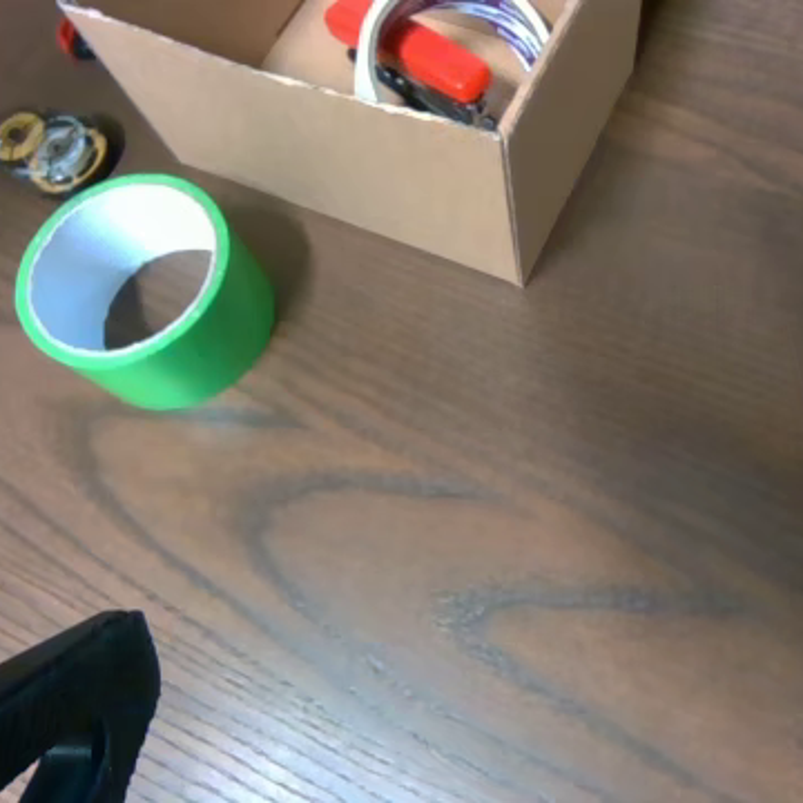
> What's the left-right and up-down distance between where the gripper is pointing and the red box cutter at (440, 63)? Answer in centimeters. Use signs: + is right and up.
[-2.6, 7.4]
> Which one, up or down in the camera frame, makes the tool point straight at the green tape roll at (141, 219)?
up
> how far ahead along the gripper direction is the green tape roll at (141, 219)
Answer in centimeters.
25.0
